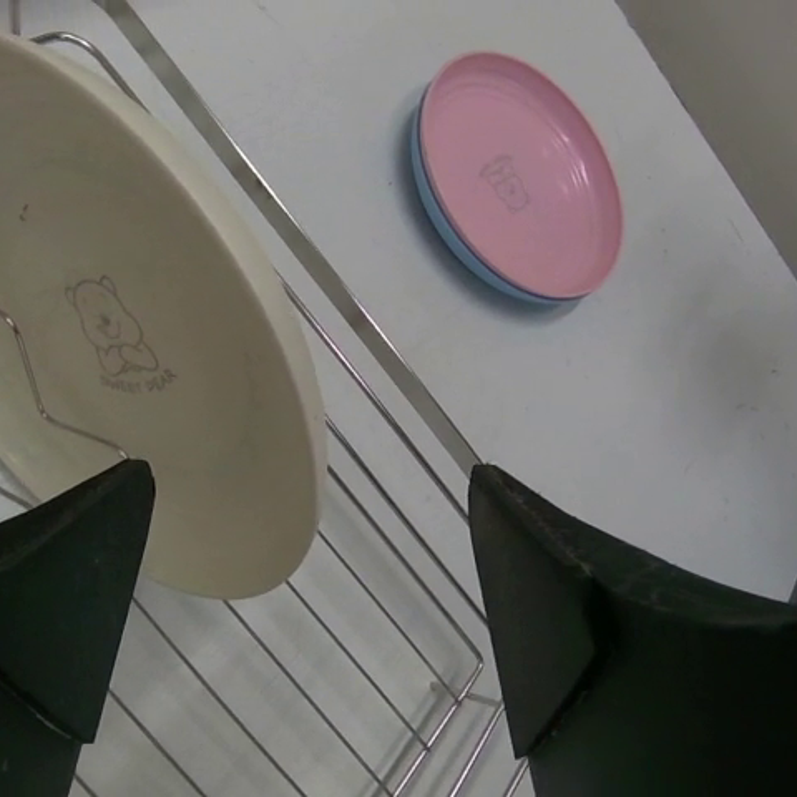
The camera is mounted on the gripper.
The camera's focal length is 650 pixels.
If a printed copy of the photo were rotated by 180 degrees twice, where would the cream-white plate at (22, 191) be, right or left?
left

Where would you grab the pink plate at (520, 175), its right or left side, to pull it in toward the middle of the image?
left

